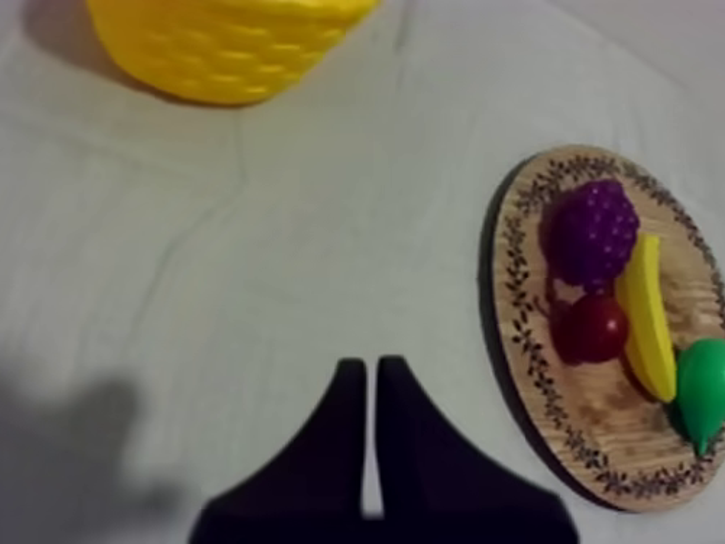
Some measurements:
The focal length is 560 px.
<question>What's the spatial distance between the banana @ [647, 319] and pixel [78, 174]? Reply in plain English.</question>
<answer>Taking depth into account, the banana @ [647, 319] and pixel [78, 174] are 0.415 m apart.</answer>
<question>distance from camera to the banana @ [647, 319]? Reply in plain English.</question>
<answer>The photo places the banana @ [647, 319] at a depth of 0.396 m.</answer>
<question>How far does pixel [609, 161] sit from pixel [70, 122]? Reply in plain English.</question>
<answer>The distance separating pixel [70, 122] and pixel [609, 161] is roughly 0.454 m.</answer>
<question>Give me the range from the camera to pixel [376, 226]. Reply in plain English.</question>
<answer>The estimated depth of pixel [376, 226] from the camera is 0.372 m.</answer>
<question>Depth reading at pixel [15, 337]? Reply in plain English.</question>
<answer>Along the camera's viewing axis, pixel [15, 337] is 0.255 m out.</answer>
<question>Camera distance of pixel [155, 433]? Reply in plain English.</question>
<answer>The camera is separated from pixel [155, 433] by 0.270 m.</answer>
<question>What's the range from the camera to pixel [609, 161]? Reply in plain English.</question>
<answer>From where the picture was taken, pixel [609, 161] is about 0.486 m away.</answer>
